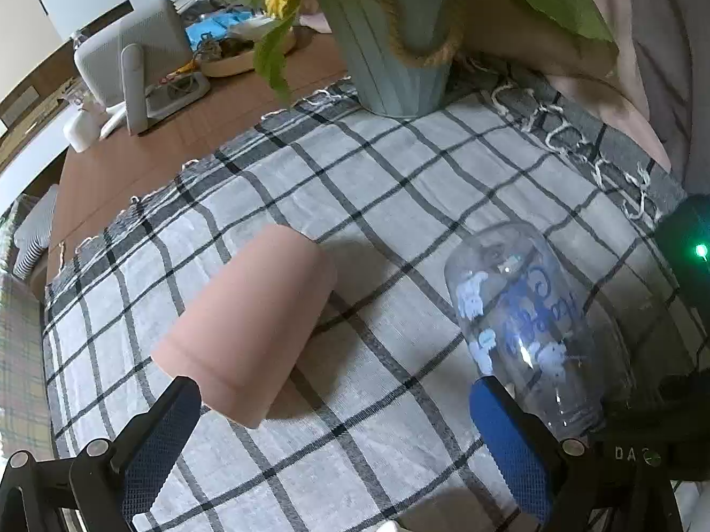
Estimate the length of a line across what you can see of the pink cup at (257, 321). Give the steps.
Real span ≈ 6.4 cm
Opposite edges: (208, 283), (299, 354)
Span in pixels = √((299 − 208)² + (354 − 283)²) = 115 px
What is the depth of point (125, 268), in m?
0.27
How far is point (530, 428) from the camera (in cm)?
7.1
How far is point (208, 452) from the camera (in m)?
0.19
